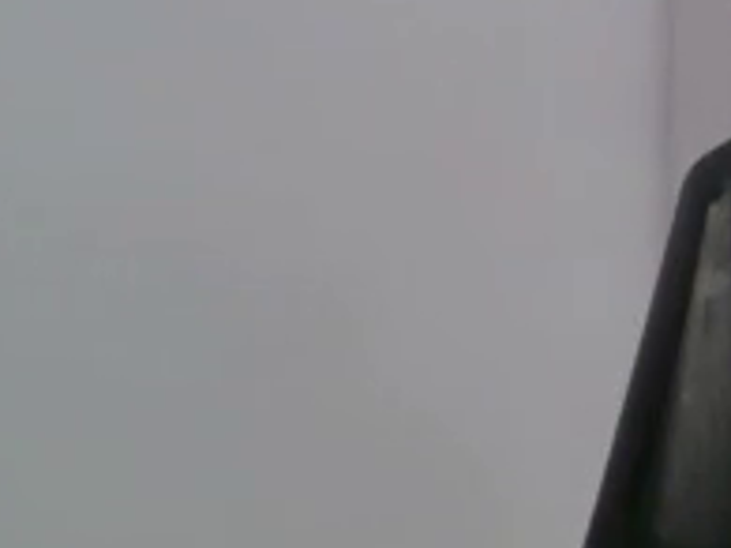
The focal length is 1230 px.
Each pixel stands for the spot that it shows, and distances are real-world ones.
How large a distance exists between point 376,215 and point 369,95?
7.1 cm

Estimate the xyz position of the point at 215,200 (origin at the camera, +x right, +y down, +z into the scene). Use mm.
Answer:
(-71, -37, 646)

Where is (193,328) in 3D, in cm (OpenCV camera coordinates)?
(-8.9, 2.9, 70.5)

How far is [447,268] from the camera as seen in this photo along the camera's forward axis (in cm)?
65.5

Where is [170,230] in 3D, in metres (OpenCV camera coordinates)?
(-0.095, -0.023, 0.661)

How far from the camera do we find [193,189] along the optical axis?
644 mm

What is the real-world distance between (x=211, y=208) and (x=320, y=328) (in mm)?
93

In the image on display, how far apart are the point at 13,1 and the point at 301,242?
173 mm

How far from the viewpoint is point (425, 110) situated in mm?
595

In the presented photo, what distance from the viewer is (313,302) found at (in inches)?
26.88

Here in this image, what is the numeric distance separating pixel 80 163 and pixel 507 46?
218mm

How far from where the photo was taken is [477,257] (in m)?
0.647

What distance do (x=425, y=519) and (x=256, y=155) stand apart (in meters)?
0.286

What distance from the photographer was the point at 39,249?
2.232ft

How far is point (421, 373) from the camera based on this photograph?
2.320ft

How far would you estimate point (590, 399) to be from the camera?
2.309 ft

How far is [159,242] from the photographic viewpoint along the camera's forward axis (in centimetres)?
66.8

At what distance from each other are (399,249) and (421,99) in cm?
9.3
